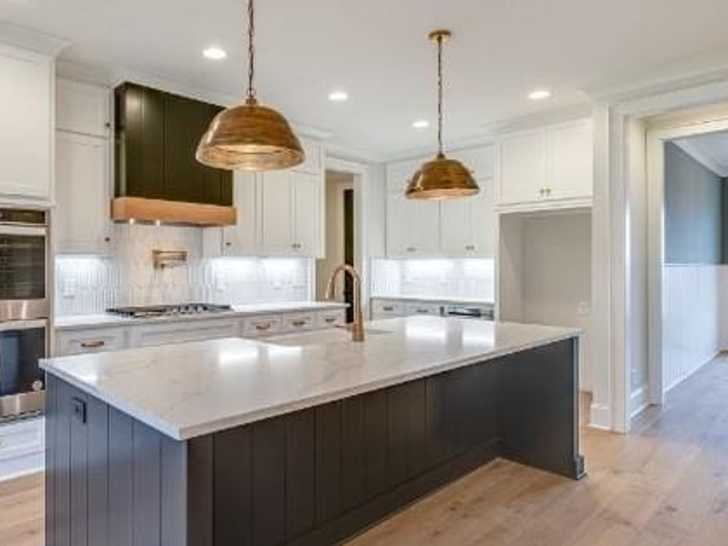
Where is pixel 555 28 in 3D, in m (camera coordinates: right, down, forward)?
(1.09, -1.41, 3.14)

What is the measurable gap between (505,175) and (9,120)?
405 cm

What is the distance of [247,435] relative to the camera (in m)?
1.93

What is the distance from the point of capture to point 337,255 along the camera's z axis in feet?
24.7

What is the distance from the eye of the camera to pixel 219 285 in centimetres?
465

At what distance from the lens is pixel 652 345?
16.1 ft

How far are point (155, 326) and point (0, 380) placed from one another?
1.00 metres

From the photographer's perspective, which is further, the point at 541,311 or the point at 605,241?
the point at 541,311

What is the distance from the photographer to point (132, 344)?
11.2 ft

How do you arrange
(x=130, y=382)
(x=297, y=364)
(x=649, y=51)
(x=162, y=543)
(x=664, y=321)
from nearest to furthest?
(x=162, y=543), (x=130, y=382), (x=297, y=364), (x=649, y=51), (x=664, y=321)

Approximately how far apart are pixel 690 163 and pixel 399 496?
220 inches

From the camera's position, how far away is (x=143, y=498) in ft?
4.73

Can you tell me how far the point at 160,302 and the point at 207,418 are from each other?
3185 mm

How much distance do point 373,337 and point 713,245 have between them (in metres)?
6.55

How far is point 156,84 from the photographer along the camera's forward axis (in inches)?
145

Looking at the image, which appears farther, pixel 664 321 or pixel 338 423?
pixel 664 321

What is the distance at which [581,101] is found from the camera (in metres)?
4.52

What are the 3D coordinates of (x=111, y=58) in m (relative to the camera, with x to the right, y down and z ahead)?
(-1.67, -1.42, 3.26)

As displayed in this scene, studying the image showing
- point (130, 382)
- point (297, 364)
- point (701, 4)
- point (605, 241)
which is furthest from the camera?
point (605, 241)

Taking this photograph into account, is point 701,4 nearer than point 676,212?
Yes

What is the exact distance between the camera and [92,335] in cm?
322

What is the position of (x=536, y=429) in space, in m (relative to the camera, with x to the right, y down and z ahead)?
(1.06, 0.98, 3.41)

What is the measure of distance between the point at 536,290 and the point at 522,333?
3011 millimetres
